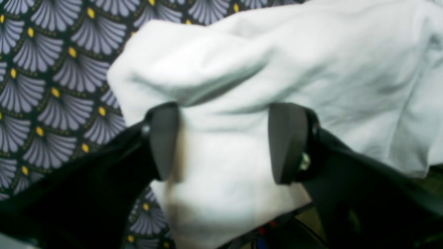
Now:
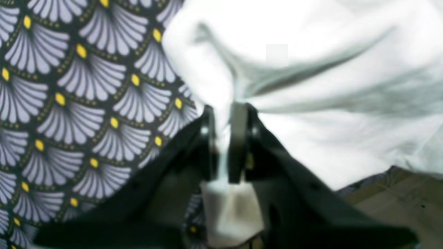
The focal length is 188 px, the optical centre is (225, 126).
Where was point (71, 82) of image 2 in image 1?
[64, 78]
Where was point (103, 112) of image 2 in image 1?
[92, 102]
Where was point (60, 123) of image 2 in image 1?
[56, 112]
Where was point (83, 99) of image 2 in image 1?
[75, 92]
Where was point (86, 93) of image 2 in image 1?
[77, 87]
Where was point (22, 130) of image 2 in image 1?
[25, 119]
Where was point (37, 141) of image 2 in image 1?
[37, 128]
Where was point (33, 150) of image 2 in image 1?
[34, 135]
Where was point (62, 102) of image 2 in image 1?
[57, 95]
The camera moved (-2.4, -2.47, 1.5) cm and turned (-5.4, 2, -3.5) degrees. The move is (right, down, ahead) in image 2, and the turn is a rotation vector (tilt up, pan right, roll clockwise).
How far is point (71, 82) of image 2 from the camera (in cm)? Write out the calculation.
Same point in image 1: (64, 78)
Lens distortion: small
Without the rotation = (64, 78) rotated by (5.4, -2, 3.5) degrees = (51, 46)
Shift in y = 46 - 82 = -36 px
Pixels from centre = 46 - 126 = -80 px
Depth = (focal length * move down - pixels from centre * move ahead) / shift = (188 * (-2.47) - (-80) * 1.5) / (-36) = (-464.36 - (-120)) / (-36) = -344.36 / (-36) = 9.6 cm
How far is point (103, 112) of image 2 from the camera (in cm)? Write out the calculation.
Same point in image 1: (92, 102)
Lens distortion: small
Without the rotation = (92, 102) rotated by (5.4, -2, 3.5) degrees = (82, 74)
Shift in y = 74 - 112 = -38 px
Pixels from centre = 74 - 126 = -52 px
Depth = (focal length * move down - pixels from centre * move ahead) / shift = (188 * (-2.47) - (-52) * 1.5) / (-38) = (-464.36 - (-78)) / (-38) = -386.36 / (-38) = 10.2 cm
